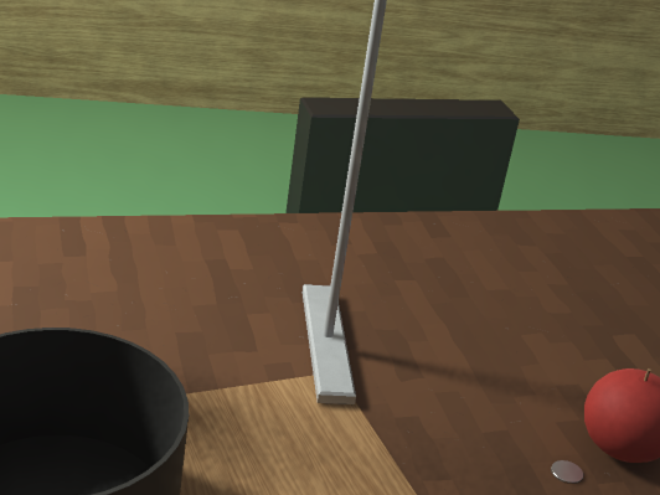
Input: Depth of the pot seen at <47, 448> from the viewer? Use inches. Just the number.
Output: 29.2
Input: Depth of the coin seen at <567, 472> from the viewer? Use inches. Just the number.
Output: 31.5
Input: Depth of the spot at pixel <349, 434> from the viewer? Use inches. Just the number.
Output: 31.7
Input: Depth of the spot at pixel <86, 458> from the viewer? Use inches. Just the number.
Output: 29.0
